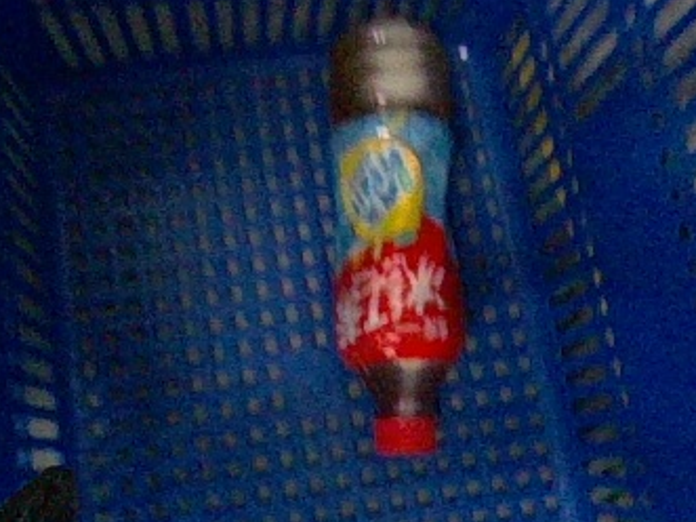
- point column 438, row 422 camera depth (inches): 17.7
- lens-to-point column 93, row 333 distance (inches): 17.4
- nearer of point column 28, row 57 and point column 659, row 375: point column 659, row 375
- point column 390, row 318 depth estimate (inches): 16.1
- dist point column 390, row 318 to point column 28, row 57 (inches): 9.4
